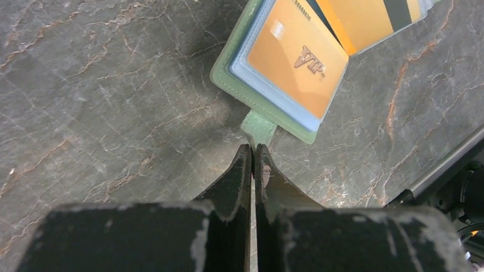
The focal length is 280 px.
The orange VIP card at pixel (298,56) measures 5.0 centimetres across.
